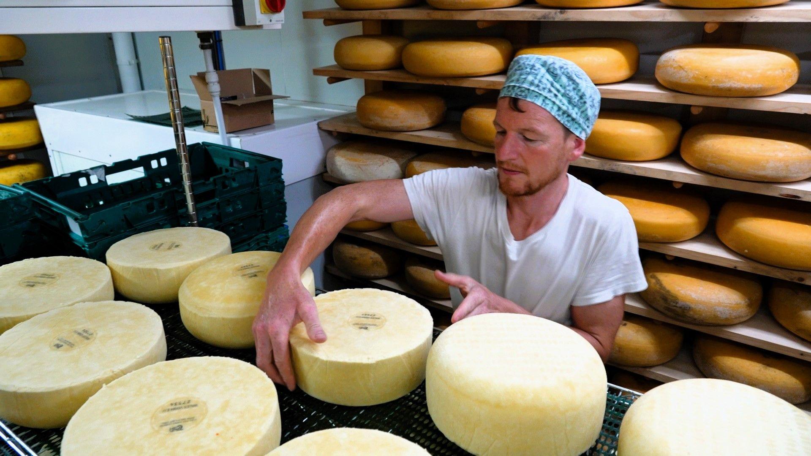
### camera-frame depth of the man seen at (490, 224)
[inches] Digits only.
53.5

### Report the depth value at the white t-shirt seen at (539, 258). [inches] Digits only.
51.4

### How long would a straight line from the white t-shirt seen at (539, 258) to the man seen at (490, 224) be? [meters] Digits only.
0.132

